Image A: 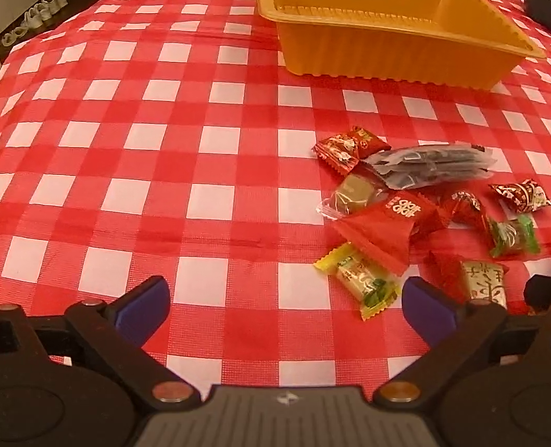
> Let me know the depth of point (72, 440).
0.047 metres
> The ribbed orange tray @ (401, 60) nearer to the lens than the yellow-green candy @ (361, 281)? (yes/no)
No
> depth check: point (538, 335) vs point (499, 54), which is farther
Point (499, 54)
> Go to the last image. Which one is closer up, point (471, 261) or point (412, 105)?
Point (471, 261)
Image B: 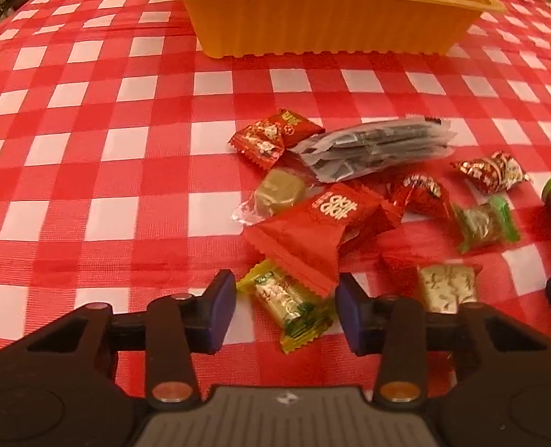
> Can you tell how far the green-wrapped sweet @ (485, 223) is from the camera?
0.186 metres
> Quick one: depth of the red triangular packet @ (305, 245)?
0.163 metres
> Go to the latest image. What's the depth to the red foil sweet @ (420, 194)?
0.195 metres
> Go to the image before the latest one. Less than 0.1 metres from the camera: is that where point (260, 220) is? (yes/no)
No
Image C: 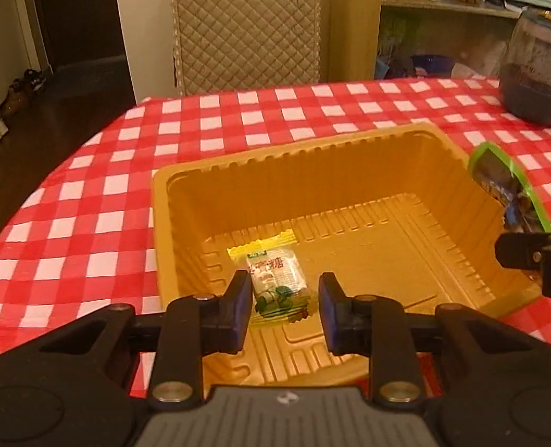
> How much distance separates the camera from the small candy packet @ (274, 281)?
0.156 metres
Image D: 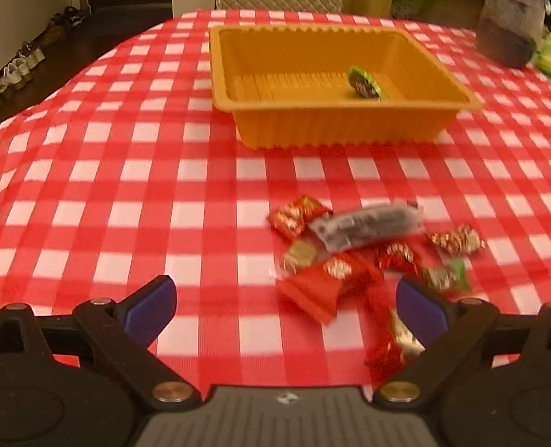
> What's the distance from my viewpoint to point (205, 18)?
0.626 metres
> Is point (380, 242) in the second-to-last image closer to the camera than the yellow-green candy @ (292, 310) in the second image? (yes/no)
No
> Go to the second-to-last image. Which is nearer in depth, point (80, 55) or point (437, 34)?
Point (437, 34)
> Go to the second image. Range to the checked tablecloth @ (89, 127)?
0.230 metres
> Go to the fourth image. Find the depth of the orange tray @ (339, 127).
0.365 metres
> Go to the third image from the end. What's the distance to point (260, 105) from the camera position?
0.249 metres
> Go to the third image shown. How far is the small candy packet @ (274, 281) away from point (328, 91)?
0.456 metres
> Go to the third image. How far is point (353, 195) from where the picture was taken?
0.368 metres
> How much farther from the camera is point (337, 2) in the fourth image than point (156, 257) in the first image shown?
0.938 metres
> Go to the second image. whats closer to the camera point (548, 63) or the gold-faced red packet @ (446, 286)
The gold-faced red packet @ (446, 286)
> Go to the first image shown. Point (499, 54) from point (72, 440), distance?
0.381 metres
